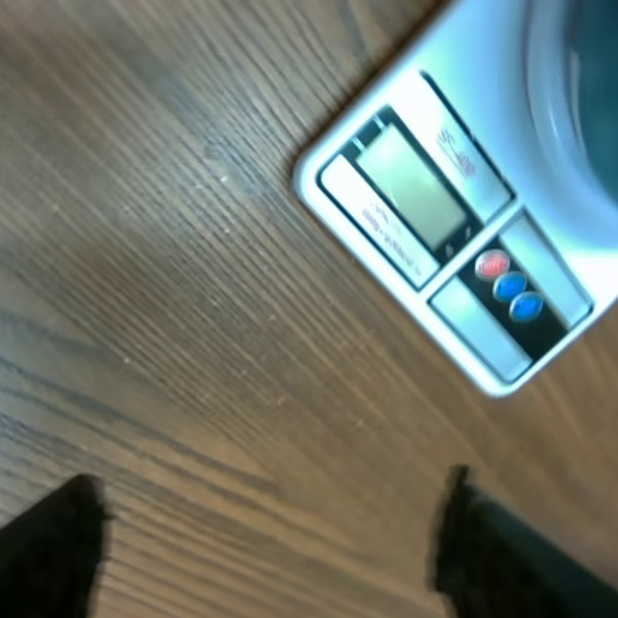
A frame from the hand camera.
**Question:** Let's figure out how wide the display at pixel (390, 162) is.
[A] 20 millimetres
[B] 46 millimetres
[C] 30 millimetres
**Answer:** [A]

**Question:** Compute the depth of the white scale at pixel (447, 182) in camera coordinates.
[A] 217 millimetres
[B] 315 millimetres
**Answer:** [A]

